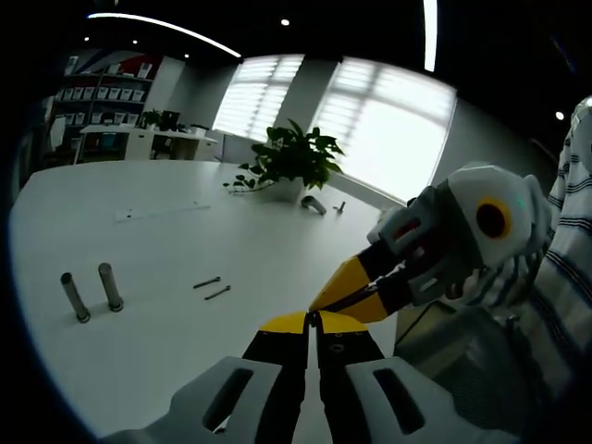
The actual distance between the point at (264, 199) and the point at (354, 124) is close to 207.4 cm.
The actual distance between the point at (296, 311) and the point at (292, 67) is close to 359.4 cm.
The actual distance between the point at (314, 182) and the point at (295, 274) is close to 61.0 cm.
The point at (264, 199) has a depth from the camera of 77.7 cm.
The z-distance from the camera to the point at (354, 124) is 226.6 cm.
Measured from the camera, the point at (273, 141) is 82.8 cm away.
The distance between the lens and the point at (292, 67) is 249.7 cm.
